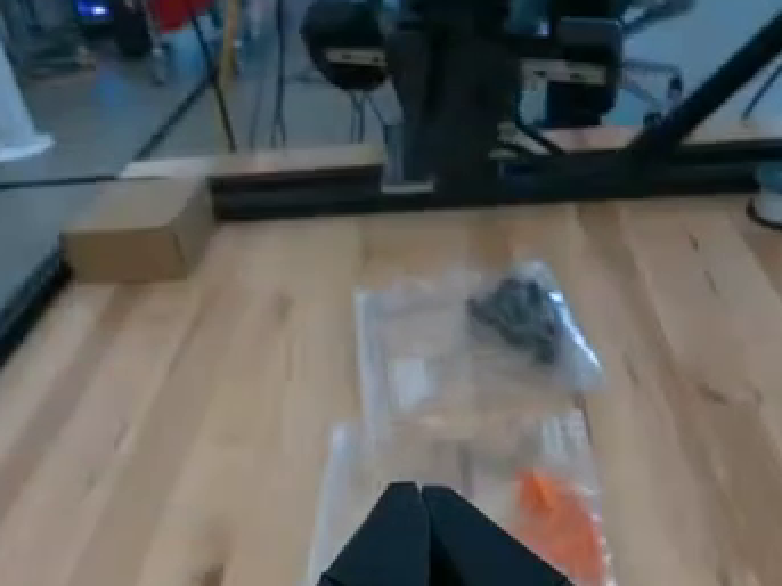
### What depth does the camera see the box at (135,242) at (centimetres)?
62.7

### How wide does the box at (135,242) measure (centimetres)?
13.0

